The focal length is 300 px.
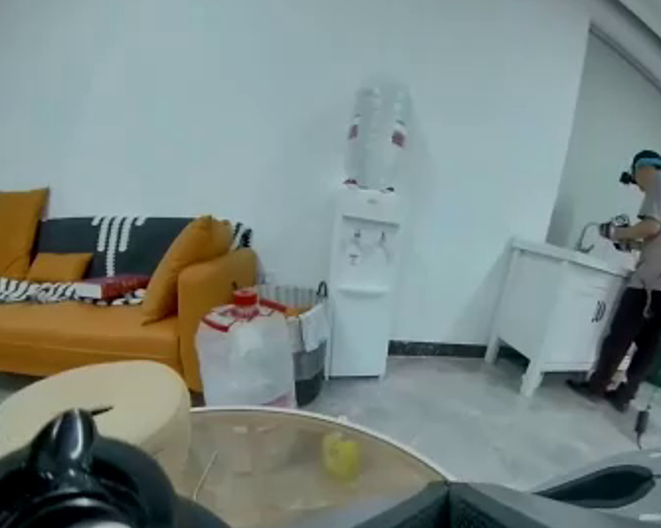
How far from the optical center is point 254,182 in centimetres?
153.6

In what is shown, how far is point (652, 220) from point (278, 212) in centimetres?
185.6

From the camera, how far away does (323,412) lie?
1111mm

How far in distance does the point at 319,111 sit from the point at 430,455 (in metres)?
1.57

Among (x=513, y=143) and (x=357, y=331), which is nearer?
(x=357, y=331)

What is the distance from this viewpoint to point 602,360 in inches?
44.68

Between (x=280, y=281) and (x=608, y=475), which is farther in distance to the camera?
(x=280, y=281)

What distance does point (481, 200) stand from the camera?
5.054 ft

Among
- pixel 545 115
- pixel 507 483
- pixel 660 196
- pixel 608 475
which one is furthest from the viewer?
pixel 545 115

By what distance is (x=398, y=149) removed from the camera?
1.29 m

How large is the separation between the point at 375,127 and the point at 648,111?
232.8 centimetres

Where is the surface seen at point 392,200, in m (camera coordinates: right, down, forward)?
(0.254, -0.277, 1.302)

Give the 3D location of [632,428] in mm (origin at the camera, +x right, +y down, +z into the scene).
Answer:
(1467, 775, 827)

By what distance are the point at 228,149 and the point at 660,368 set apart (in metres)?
3.17

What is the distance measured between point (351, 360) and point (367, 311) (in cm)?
24.7

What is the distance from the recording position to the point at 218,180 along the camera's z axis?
1535 millimetres

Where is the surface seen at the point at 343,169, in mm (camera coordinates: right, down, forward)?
(49, -462, 1523)

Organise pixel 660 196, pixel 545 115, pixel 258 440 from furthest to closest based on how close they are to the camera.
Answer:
pixel 545 115 → pixel 660 196 → pixel 258 440

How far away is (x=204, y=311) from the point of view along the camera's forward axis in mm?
931

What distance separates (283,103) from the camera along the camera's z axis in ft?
4.86

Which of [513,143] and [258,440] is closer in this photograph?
[258,440]

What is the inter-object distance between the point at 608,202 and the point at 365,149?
1819mm

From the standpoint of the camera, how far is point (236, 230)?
153.1 cm
